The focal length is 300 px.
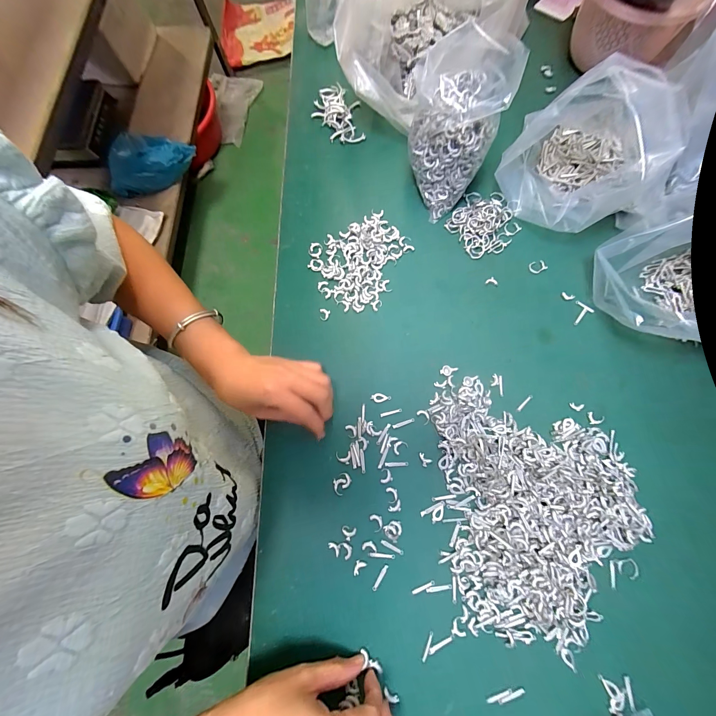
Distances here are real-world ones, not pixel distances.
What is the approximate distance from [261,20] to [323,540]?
2107mm

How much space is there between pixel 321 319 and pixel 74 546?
0.266m

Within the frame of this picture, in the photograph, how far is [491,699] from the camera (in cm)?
26.2

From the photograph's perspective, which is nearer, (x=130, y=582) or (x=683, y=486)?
(x=130, y=582)

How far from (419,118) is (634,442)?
41.2cm

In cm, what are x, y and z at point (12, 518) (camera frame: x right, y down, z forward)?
(-15.0, 7.0, 13.2)

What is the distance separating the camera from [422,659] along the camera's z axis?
0.877 feet

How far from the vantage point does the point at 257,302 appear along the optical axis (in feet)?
3.916

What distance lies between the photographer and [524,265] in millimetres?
363

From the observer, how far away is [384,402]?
326mm

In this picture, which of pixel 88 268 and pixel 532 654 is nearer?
pixel 88 268

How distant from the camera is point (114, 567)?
15.4cm

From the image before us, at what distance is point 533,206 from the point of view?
371 millimetres

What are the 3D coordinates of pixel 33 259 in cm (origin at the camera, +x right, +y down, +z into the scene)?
(-20.3, -6.2, 19.0)

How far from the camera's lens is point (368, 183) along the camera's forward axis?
396 millimetres

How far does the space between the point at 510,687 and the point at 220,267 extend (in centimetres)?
127.8

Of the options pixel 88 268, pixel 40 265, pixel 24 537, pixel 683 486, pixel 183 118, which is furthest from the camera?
pixel 183 118

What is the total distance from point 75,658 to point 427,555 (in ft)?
0.827

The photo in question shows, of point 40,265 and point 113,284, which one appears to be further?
point 113,284

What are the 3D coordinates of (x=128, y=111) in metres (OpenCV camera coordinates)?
(-0.870, -0.935, 1.150)

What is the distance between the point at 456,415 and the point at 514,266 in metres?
0.196

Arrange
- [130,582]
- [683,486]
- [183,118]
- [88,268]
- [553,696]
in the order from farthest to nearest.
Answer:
1. [183,118]
2. [683,486]
3. [553,696]
4. [88,268]
5. [130,582]

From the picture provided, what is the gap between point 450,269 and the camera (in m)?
0.363
